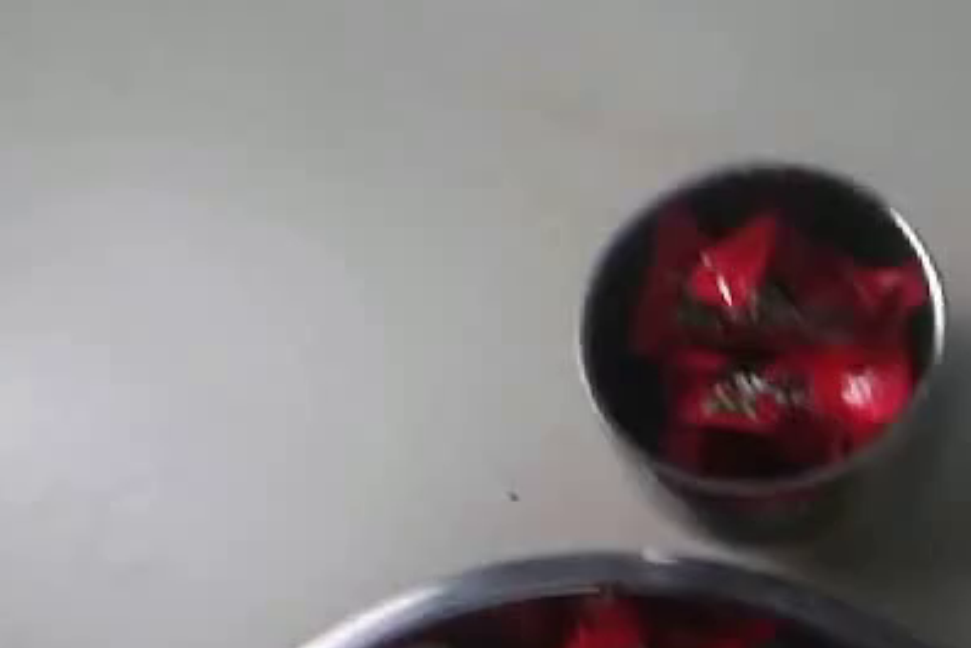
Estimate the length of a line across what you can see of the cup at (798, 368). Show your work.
Real span ≈ 6.5 cm
Endpoints: (630, 222), (892, 450)
Span in pixels = √((892 - 630)² + (450 - 222)²) = 347 px
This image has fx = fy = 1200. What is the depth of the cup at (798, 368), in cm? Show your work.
Distance from the camera = focal length · real span / span in pixels = 1200 · 6.5 / 347 = 22.5 cm
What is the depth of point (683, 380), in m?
0.233
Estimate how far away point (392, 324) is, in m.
0.320
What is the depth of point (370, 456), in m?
0.310
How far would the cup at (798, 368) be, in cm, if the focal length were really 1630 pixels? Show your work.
Distance from the camera = focal length · real span / span in pixels = 1630 · 6.5 / 347 = 30.5 cm
